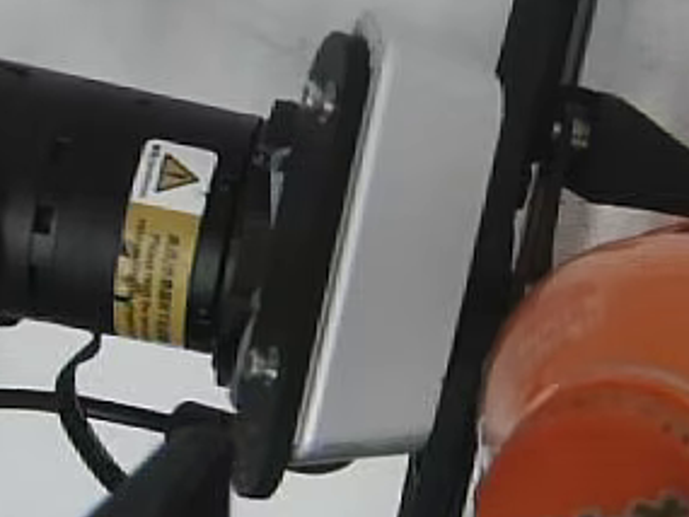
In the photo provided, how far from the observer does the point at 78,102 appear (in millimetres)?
264

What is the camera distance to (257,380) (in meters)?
0.20

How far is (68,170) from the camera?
25.5cm

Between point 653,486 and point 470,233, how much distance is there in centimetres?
7.4

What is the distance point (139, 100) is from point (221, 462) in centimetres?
16.8

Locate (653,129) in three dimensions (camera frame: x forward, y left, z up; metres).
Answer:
(0.257, -0.068, 0.029)

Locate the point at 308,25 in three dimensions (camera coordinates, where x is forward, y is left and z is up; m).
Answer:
(0.395, 0.012, 0.077)

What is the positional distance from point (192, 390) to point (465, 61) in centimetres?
24.3

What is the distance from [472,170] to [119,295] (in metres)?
0.10

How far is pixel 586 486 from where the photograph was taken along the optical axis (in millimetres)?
126

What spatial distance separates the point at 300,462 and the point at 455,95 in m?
0.07

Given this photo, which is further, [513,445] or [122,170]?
[122,170]

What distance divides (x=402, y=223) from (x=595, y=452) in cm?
7.1

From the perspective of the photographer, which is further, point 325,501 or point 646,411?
point 325,501

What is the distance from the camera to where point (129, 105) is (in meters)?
0.27

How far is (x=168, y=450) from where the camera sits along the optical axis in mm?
113

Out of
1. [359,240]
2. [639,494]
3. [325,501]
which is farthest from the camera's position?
[325,501]

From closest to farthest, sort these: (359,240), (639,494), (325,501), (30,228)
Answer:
(639,494) → (359,240) → (30,228) → (325,501)

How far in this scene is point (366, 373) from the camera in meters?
0.19

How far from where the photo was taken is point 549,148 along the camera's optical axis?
0.26 m

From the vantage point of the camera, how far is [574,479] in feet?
0.41

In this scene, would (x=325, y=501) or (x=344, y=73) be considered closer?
(x=344, y=73)

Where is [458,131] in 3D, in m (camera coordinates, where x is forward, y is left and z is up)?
(0.188, -0.018, 0.020)
